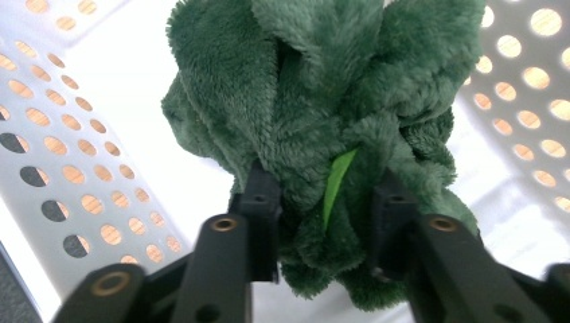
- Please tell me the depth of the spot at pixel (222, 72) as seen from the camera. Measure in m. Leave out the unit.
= 0.08
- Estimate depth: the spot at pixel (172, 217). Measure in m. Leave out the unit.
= 0.15
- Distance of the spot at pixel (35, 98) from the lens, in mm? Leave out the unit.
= 119
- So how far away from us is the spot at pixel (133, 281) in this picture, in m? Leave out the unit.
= 0.06
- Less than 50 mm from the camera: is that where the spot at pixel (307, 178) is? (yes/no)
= no
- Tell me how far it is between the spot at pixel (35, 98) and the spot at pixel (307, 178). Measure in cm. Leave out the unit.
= 12
